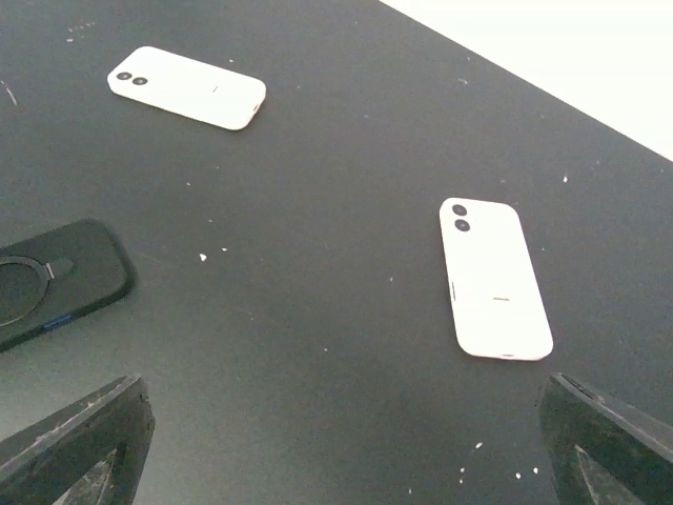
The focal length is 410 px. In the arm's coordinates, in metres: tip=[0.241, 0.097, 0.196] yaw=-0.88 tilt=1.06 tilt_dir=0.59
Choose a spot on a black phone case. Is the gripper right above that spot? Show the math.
Black phone case: at (70, 270)
Going straight down, the gripper lands at: (289, 480)
Error right in the picture: about -0.173 m
Error up in the picture: about 0.134 m
Picture right, in the arm's axes = (cos(yaw), sin(yaw)) = (cos(-0.88), sin(-0.88)) = (0.637, -0.771)
Picture up, in the arm's axes = (-sin(yaw), cos(yaw)) = (0.771, 0.637)
Move = error right * picture right + error up * picture up = -0.173 * (0.637, -0.771) + 0.134 * (0.771, 0.637) = (-0.007, 0.219) m
Target = tip + move = (0.241, 0.097) + (-0.007, 0.219) = (0.234, 0.316) m
Distance to move = sqrt((-0.007)^2 + 0.219^2) = 0.219 m
Lined up (within 0.02 m)? 0.219 >= 0.02, so no
